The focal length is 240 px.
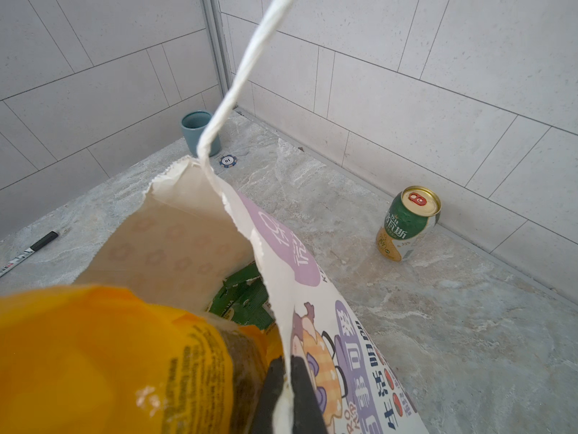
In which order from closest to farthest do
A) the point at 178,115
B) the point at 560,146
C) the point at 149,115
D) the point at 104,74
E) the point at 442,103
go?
the point at 560,146 → the point at 442,103 → the point at 104,74 → the point at 149,115 → the point at 178,115

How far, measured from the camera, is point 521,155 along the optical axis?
0.346 meters

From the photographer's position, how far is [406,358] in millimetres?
328

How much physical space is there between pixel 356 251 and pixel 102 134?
0.611 m

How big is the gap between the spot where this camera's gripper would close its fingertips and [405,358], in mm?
316

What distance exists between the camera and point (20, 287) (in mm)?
402

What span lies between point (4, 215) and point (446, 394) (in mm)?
852

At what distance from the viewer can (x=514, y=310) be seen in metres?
0.367

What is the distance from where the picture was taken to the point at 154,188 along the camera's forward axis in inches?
6.41

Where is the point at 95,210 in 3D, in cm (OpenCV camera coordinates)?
(-39.9, -1.2, 50.1)

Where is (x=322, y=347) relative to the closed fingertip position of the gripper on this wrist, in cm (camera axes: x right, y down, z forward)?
(1.8, 0.5, 2.8)

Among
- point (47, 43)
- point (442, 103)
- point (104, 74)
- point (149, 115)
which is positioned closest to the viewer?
point (442, 103)

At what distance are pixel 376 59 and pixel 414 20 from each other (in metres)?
0.069

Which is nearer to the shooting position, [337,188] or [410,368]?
[410,368]

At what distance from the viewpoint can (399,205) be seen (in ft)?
1.148

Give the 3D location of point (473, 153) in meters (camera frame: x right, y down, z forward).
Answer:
(0.287, -0.090, 0.387)

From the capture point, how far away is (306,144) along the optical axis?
635mm

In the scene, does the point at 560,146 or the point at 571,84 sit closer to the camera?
the point at 571,84

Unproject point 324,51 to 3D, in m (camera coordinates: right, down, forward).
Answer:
(0.065, -0.282, 0.468)

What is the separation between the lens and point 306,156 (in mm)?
587

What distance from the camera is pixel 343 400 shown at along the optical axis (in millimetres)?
110

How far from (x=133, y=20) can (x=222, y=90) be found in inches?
9.77

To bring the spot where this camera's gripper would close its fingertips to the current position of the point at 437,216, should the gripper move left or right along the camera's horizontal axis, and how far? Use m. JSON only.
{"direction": "right", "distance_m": 0.208}

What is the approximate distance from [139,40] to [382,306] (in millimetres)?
689

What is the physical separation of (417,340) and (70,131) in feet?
2.471

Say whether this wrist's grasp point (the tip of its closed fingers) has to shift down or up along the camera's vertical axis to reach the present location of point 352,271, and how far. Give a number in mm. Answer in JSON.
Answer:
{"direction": "down", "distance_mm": 32}

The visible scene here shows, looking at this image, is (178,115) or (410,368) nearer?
(410,368)
